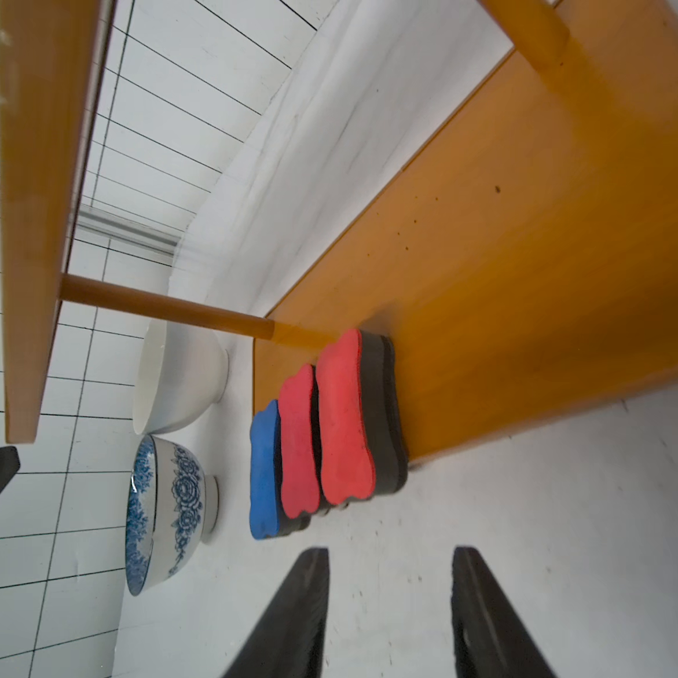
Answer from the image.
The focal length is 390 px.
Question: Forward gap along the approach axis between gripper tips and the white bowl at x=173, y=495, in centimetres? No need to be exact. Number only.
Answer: 18

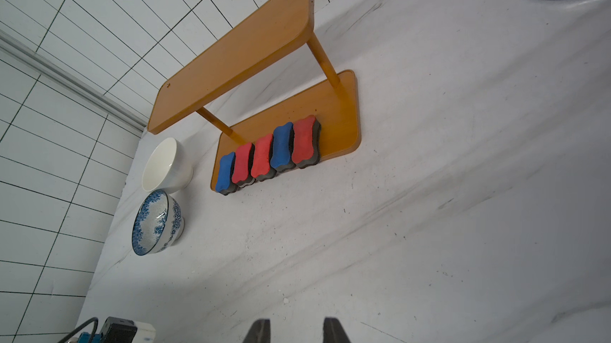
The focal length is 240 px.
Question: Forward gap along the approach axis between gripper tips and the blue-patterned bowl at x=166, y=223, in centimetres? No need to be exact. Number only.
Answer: 29

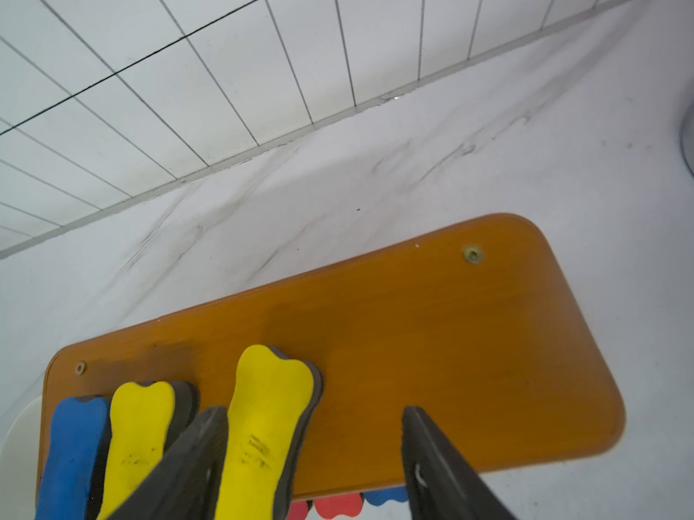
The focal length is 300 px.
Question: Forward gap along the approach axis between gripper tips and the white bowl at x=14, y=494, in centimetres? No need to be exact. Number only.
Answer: 10

